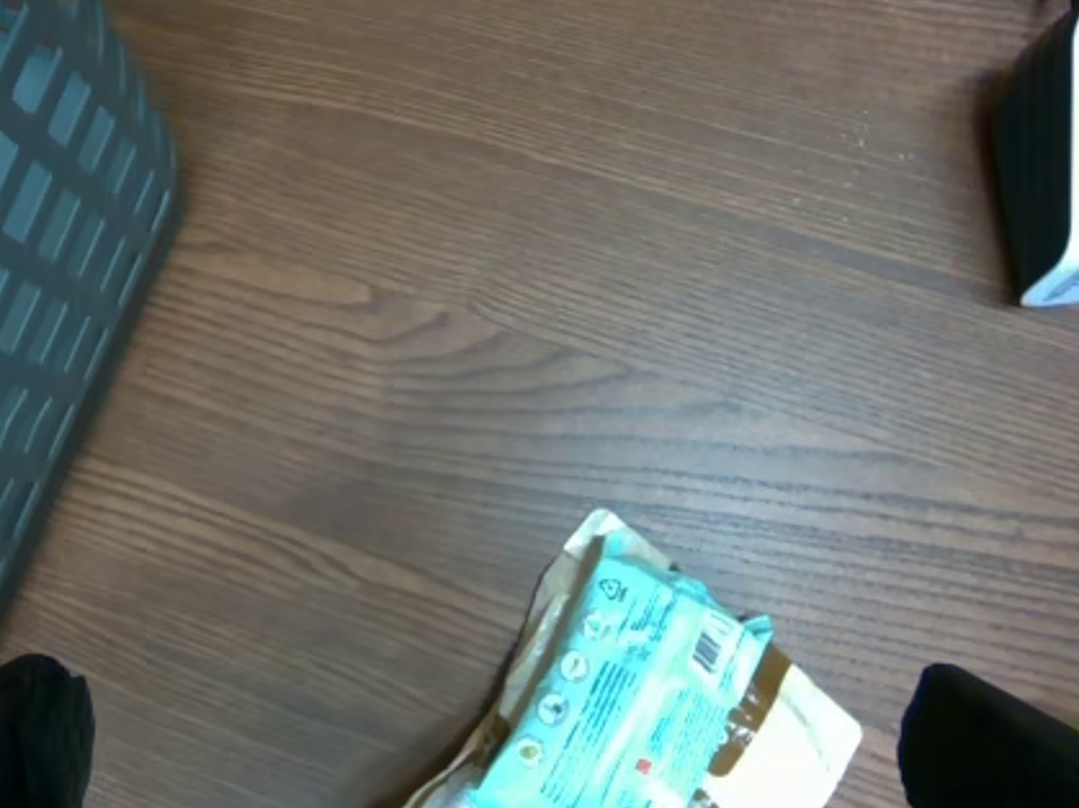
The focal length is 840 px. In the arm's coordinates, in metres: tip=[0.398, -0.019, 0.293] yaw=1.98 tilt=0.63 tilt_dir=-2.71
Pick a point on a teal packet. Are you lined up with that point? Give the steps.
Teal packet: at (598, 768)
Where the gripper would land if lowered straight down: (486, 596)
Offset right in the image ~ 0.045 m
Offset up in the image ~ -0.064 m
Image right, in the arm's axes = (cos(yaw), sin(yaw)) = (cos(1.98), sin(1.98)) = (-0.398, 0.917)
Image up, in the arm's axes = (-sin(yaw), cos(yaw)) = (-0.917, -0.398)
Move = offset right * image right + offset up * image up = 0.045 * (-0.398, 0.917) + (-0.064) * (-0.917, -0.398) = (0.041, 0.067) m
Target = tip + move = (0.398, -0.019) + (0.041, 0.067) = (0.439, 0.048) m
Distance to move = sqrt(0.041**2 + 0.067**2) = 0.079 m
Lined up (within 0.02 m)? 0.079 >= 0.02, so no
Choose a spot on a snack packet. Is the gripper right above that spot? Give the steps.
Snack packet: at (663, 744)
Where the gripper would land if lowered straight down: (486, 596)
Offset right in the image ~ 0.071 m
Offset up in the image ~ -0.055 m
Image right, in the arm's axes = (cos(yaw), sin(yaw)) = (cos(1.98), sin(1.98)) = (-0.398, 0.917)
Image up, in the arm's axes = (-sin(yaw), cos(yaw)) = (-0.917, -0.398)
Move = offset right * image right + offset up * image up = 0.071 * (-0.398, 0.917) + (-0.055) * (-0.917, -0.398) = (0.022, 0.087) m
Target = tip + move = (0.398, -0.019) + (0.022, 0.087) = (0.420, 0.068) m
Distance to move = sqrt(0.022**2 + 0.087**2) = 0.090 m
Lined up (within 0.02 m)? 0.090 >= 0.02, so no
